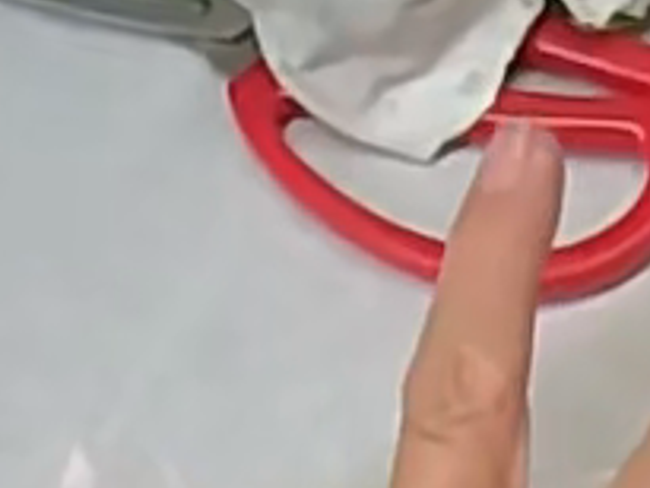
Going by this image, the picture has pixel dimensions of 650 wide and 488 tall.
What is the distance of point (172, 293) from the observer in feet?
1.117

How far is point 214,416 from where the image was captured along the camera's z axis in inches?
12.79

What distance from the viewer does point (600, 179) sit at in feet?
1.074

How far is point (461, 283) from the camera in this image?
0.242 m

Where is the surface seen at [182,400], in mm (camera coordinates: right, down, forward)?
(-24, 27, 328)

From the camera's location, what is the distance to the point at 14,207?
1.170 feet

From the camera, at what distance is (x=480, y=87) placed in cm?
33.3

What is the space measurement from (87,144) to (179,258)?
0.106ft

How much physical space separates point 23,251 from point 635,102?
0.374ft

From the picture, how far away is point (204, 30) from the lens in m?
0.365

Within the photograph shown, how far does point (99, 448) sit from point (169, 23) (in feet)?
0.288

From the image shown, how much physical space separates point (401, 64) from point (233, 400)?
2.56 inches

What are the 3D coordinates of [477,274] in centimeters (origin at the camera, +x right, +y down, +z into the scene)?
(2.0, 0.4, 24.2)

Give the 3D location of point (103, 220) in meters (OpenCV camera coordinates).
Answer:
(-0.040, -0.005, 0.351)

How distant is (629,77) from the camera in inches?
13.14

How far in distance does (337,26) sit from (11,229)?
7.6 centimetres

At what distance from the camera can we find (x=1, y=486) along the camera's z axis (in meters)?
0.326
